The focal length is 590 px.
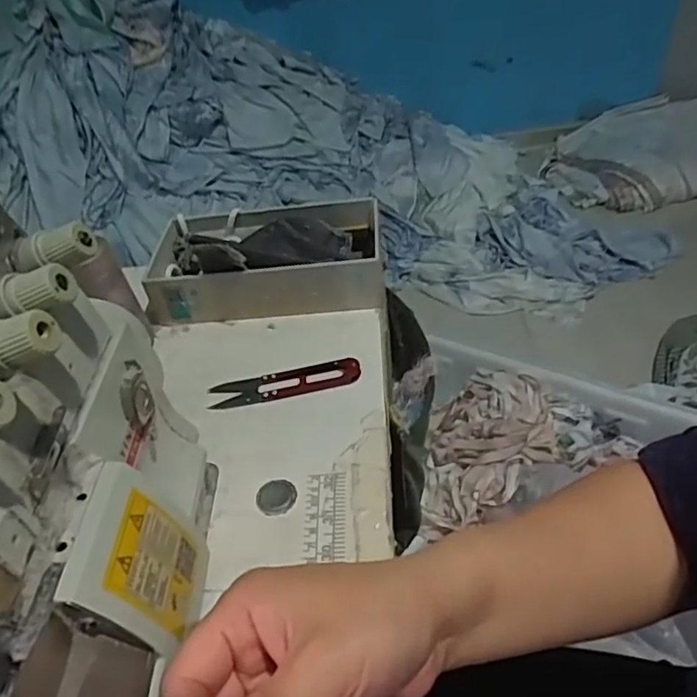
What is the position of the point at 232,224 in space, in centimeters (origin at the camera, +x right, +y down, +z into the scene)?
(-11.4, -12.2, 57.9)

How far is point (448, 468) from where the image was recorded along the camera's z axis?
922mm

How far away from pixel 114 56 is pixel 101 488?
177.3 centimetres

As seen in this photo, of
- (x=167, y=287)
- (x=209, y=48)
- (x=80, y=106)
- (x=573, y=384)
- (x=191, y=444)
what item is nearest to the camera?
(x=191, y=444)

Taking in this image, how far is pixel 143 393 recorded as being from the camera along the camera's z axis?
1.101 ft

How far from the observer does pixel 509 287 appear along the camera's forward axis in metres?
1.729

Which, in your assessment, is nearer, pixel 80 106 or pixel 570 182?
pixel 80 106

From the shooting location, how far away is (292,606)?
225 millimetres

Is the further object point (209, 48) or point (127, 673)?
point (209, 48)

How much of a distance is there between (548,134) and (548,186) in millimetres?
349

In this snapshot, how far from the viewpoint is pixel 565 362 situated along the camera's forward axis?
179.4 centimetres

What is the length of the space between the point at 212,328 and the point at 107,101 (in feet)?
4.869

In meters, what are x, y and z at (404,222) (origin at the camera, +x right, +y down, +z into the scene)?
(0.178, -0.404, 1.890)

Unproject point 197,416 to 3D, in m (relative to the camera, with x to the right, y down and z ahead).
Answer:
(-0.115, 0.052, 0.450)

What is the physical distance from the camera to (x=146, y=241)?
5.909 feet

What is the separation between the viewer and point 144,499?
0.289 m

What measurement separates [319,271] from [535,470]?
0.567m

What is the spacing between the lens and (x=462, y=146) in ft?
6.662

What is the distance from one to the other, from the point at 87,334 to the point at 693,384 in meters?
1.441

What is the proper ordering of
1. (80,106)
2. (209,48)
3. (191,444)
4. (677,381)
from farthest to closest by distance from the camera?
(209,48) → (80,106) → (677,381) → (191,444)

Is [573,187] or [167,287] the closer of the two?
[167,287]

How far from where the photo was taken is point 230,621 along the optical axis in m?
0.225

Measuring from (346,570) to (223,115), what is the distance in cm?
178.1
